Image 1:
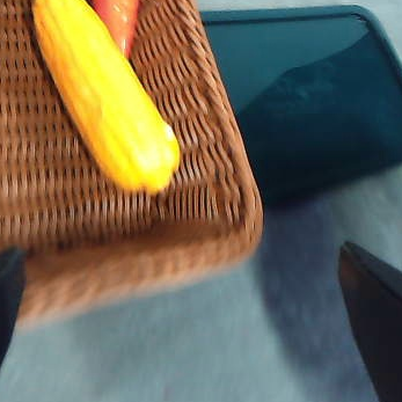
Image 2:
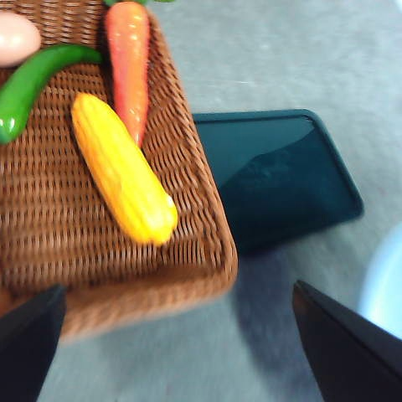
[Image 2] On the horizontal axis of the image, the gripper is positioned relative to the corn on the right.
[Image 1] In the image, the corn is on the left.
